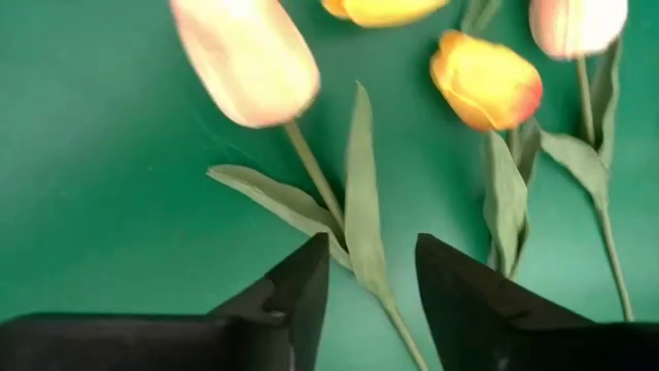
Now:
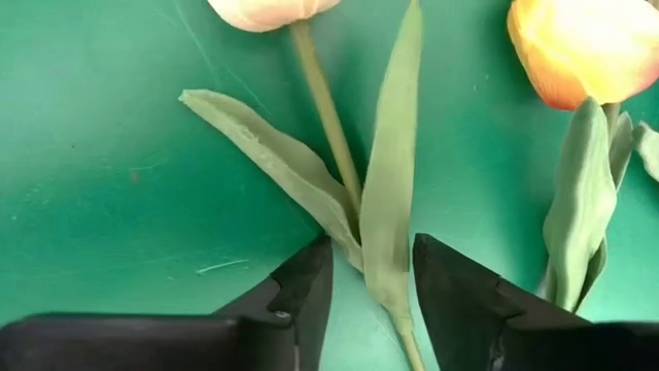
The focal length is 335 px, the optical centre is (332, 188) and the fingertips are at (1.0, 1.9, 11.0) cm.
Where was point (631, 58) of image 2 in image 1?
[514, 97]
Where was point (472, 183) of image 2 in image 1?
[425, 182]
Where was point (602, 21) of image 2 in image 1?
[492, 74]
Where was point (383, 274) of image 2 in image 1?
[368, 271]
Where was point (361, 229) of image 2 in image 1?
[347, 242]
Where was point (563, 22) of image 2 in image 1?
[466, 76]
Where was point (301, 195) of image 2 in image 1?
[301, 225]
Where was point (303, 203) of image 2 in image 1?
[302, 229]
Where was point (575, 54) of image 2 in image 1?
[477, 97]
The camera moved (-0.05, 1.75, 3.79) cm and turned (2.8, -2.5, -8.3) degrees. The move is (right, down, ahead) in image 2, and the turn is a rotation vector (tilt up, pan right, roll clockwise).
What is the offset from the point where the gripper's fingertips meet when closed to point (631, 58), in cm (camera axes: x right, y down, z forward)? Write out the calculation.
Same point in image 1: (514, 97)
Lens distortion: small
Corrected for the turn = (514, 97) rotated by (-2.8, 2.5, 8.3) degrees = (542, 141)
Disparity in x = 542 - 631 = -89 px
Pixels from centre = 542 - 332 = 210 px
Depth = (focal length * move right - pixels from centre * move ahead) / disparity = (335 * (-0.05) - 210 * 3.79) / (-89) = (-16.75 - 795.9) / (-89) = -812.65 / (-89) = 9.1 cm
Right of the camera ~ 8.3 cm
Down from the camera ~ -3.6 cm
Offset = (right, down, depth) - fingertips = (8.3, -3.6, 9.1) - (1.0, 1.9, 11.0) = (7.3, -5.5, -1.9) cm
Between the fingers? no
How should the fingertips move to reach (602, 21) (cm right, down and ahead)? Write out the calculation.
Same point in image 1: (492, 74)
Lens distortion: small
Corrected for the turn = (492, 74) rotated by (-2.8, 2.5, 8.3) degrees = (522, 115)
Disparity in y = 115 - 21 = 94 px
Pixels from centre = 115 - 188 = -73 px
Depth = (focal length * move down - pixels from centre * move ahead) / disparity = (335 * 1.75 - (-73) * 3.79) / 94 = (586.25 - (-276.67)) / 94 = 862.92 / 94 = 9.2 cm
Right of the camera ~ 7.5 cm
Down from the camera ~ -4.7 cm
Offset = (right, down, depth) - fingertips = (7.5, -4.7, 9.2) - (1.0, 1.9, 11.0) = (6.5, -6.6, -1.8) cm
Between the fingers? no
